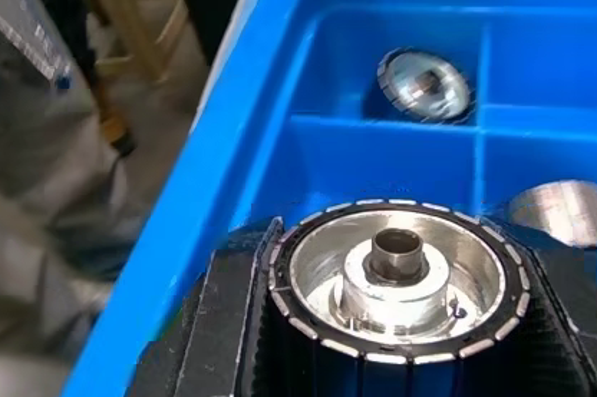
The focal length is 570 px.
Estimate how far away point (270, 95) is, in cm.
15.3
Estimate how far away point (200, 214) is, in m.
0.121
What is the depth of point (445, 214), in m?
0.090
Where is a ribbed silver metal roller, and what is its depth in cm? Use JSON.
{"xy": [401, 295], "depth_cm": 7.3}
